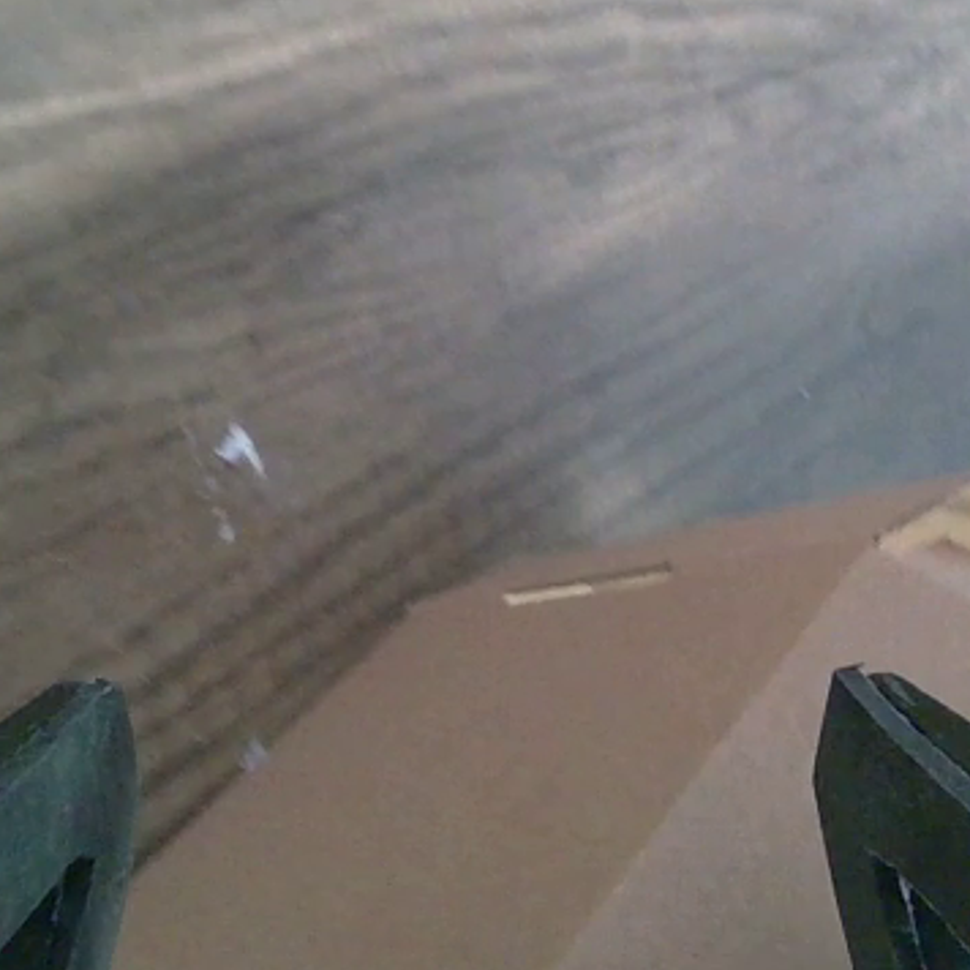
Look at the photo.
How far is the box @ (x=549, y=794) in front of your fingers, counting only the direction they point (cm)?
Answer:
2.5 cm
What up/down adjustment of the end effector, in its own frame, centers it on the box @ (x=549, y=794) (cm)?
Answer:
down by 3.4 cm
